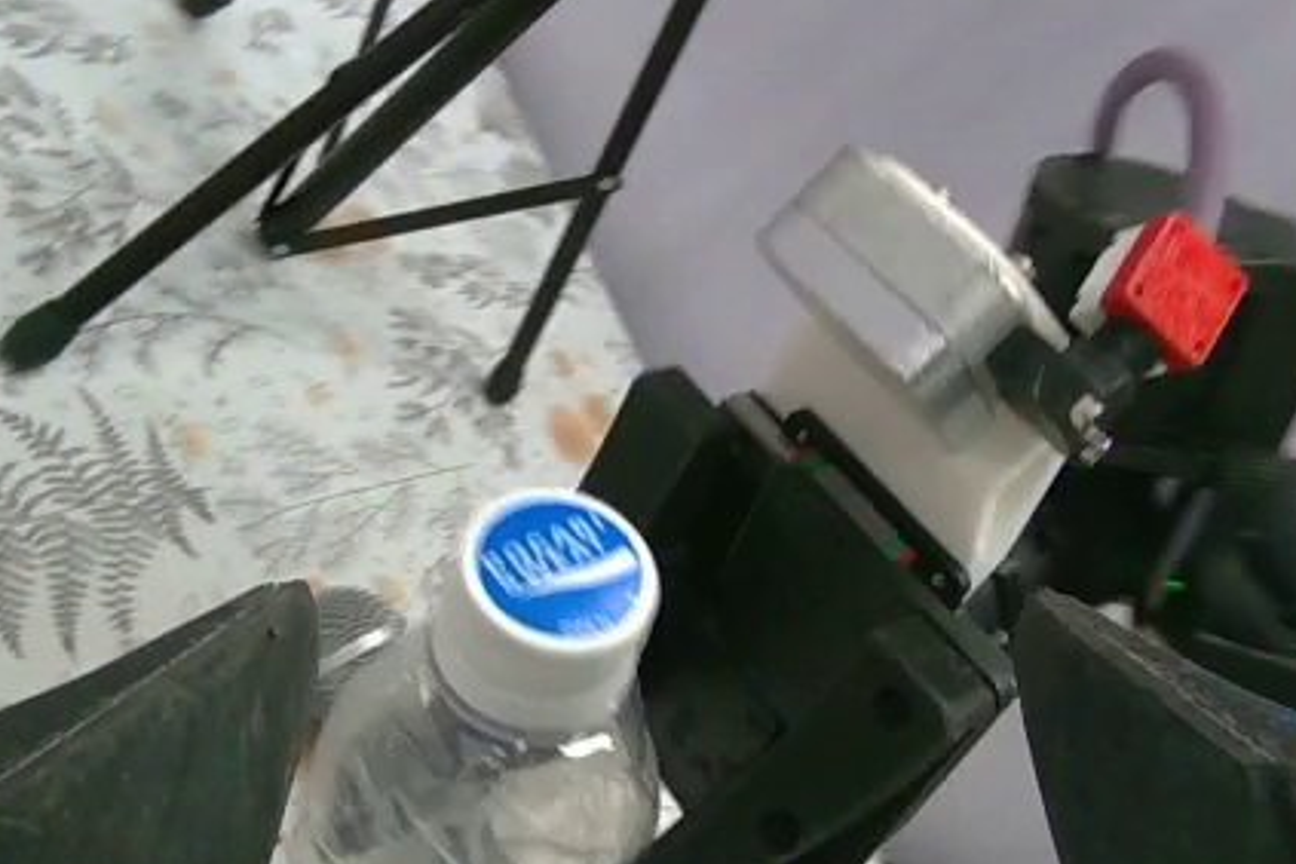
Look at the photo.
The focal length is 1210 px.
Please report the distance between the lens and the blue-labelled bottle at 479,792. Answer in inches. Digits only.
7.3

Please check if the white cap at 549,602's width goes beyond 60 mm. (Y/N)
N

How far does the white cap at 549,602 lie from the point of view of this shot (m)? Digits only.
0.165

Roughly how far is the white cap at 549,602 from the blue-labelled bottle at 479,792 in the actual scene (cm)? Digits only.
4.0

